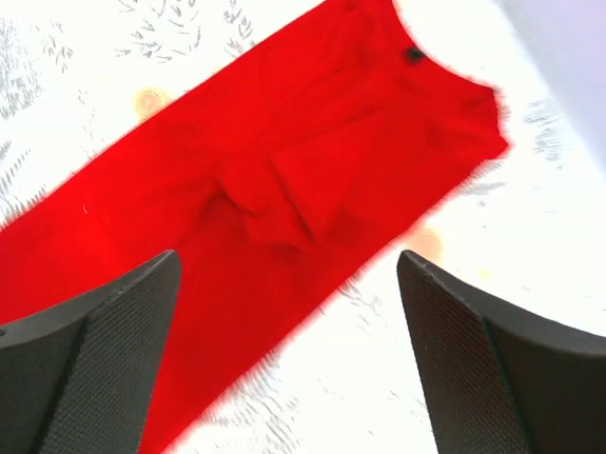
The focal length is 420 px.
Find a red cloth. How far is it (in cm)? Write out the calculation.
Position in the image: (287, 169)
Edges: (143, 124), (309, 313)
Size in pixels = √((309 - 143)² + (313 - 124)²) = 252 px
Actual size ≈ 22.8 cm
Depth = focal length × actual size / size in pixels = 420 × 22.8 / 252 = 38.0 cm
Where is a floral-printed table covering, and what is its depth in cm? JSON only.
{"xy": [78, 40], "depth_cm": 39.7}
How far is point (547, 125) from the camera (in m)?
0.41
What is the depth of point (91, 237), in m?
0.36
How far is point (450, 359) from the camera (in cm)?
10.1
